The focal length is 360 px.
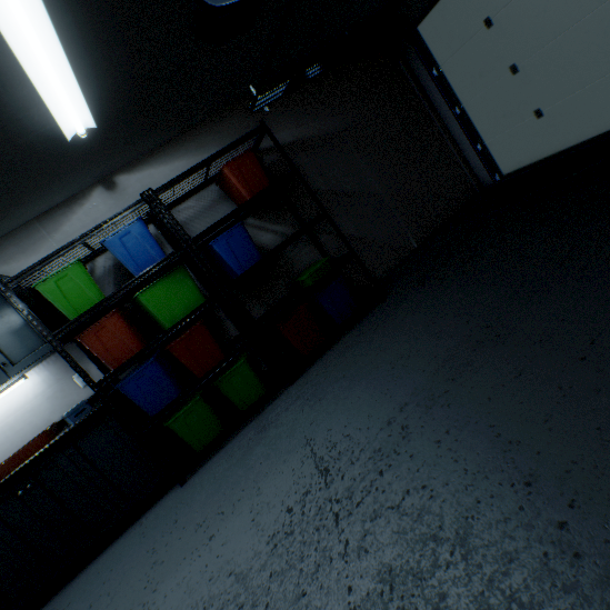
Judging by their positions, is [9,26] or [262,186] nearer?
[9,26]

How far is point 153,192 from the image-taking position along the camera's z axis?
2.79m

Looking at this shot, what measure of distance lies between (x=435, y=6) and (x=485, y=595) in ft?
16.1

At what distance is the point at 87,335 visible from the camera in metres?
2.68

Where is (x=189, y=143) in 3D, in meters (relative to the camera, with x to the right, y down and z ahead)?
(-1.15, -1.61, 3.47)

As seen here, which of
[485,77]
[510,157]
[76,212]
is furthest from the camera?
[510,157]

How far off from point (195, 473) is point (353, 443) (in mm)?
1612

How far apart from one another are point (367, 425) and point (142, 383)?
1.80 meters

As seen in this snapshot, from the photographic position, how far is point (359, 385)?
2.38 meters

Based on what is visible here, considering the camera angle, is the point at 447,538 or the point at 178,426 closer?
the point at 447,538

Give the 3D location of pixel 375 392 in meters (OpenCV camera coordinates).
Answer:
(0.42, 0.53, 2.18)

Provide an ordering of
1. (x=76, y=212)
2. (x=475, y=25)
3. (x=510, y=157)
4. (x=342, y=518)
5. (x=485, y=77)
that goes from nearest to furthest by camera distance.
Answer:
(x=342, y=518) < (x=76, y=212) < (x=475, y=25) < (x=485, y=77) < (x=510, y=157)

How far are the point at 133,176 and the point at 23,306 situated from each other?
1.51 meters

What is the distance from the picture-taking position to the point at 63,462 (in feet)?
8.53

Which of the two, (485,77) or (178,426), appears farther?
(485,77)

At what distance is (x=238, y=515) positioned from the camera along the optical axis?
2018mm

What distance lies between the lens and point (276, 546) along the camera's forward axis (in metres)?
1.63

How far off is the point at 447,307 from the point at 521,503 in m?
1.56

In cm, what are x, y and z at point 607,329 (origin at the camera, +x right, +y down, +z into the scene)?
(123, 10, 146)

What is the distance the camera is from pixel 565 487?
1077 millimetres

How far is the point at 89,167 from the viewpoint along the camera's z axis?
2.88 metres

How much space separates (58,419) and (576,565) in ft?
11.6

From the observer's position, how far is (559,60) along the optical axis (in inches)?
128
